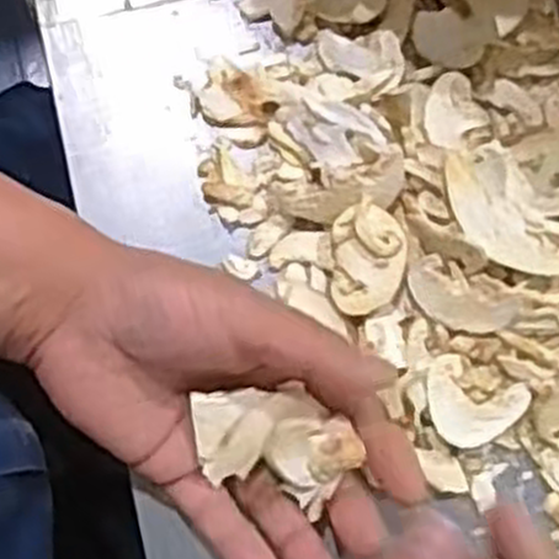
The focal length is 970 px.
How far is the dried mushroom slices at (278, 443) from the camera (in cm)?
37.9
